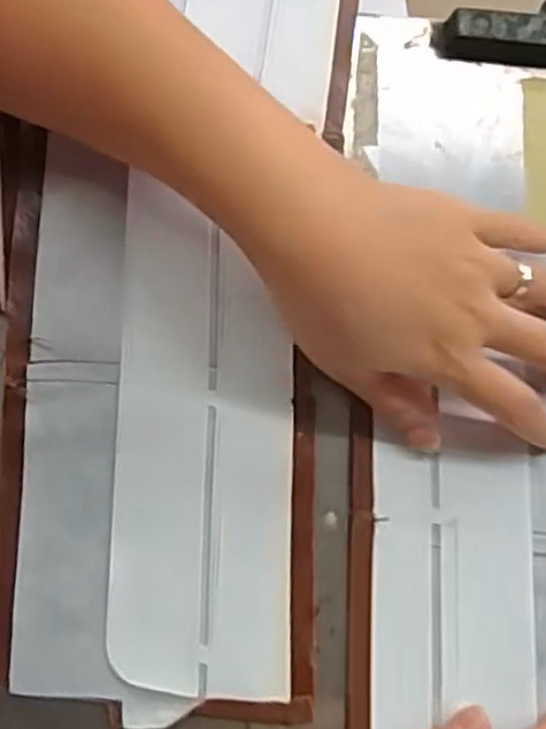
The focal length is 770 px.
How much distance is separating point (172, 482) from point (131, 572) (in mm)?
37

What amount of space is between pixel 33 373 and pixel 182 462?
0.07m

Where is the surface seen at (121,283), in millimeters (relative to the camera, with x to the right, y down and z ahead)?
(-63, -34, 314)

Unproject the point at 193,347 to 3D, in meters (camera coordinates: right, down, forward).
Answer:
(-0.034, -0.008, 0.320)

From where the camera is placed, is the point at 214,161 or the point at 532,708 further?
the point at 532,708

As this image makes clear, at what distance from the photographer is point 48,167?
1.017 ft

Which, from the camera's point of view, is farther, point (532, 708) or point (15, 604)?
point (532, 708)

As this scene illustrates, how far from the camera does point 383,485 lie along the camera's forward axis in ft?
1.12

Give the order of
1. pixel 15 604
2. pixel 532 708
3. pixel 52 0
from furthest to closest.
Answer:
pixel 532 708, pixel 15 604, pixel 52 0

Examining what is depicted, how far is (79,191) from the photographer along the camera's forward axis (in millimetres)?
313

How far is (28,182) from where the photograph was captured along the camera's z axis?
309 millimetres

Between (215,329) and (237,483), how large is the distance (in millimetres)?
61

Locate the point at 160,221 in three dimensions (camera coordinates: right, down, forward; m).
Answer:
(-0.048, -0.060, 0.316)

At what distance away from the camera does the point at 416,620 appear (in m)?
0.34

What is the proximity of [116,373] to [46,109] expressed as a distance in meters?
0.11

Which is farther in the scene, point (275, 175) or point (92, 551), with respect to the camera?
point (92, 551)

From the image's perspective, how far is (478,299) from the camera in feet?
0.99

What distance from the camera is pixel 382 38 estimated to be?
35.0cm

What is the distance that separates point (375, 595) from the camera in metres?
0.34

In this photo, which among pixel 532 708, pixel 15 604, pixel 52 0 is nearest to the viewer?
pixel 52 0

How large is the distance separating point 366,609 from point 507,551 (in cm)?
6.1

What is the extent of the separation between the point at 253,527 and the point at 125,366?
0.262ft

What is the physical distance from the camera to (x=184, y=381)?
0.32m
